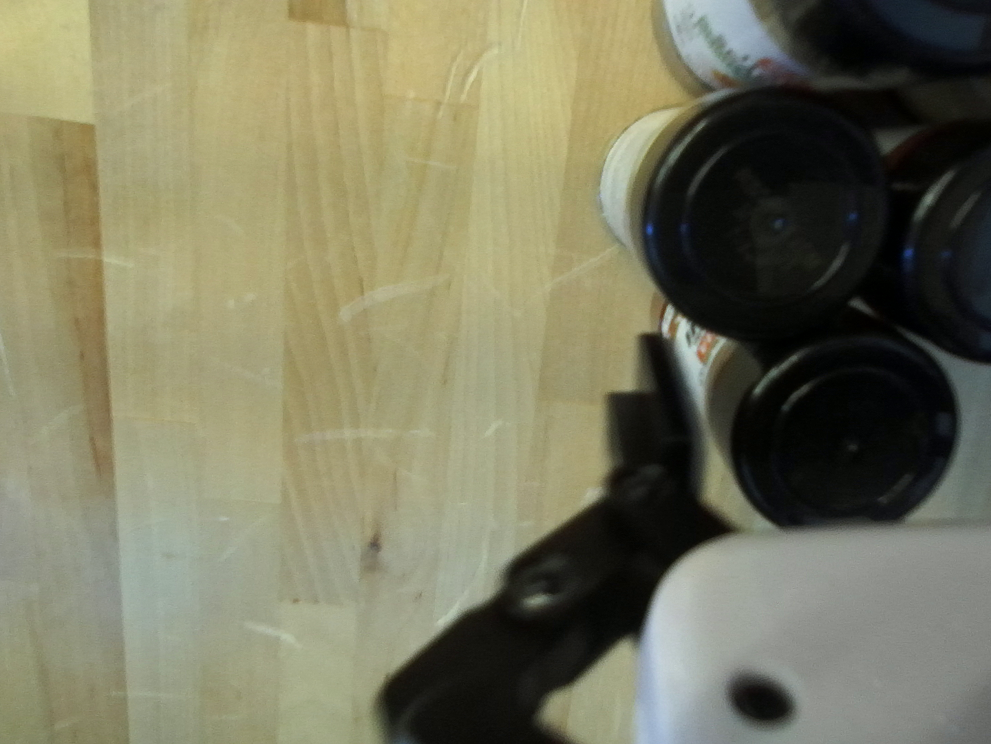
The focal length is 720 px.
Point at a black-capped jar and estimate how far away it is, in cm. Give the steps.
Pixel: (742, 197)
Endpoints: (656, 282), (851, 122)
Span in the image = sqrt((851 - 656)^2 + (282 - 122)^2) = 252 px
Actual span: about 4.2 cm
Depth = focal length * actual span / span in the image = 720 * 4.2 / 252 = 12.0 cm
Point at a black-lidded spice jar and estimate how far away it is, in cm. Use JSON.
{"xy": [824, 406], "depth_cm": 13.7}
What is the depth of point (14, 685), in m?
0.273
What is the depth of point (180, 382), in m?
0.242
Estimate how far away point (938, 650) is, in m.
0.073
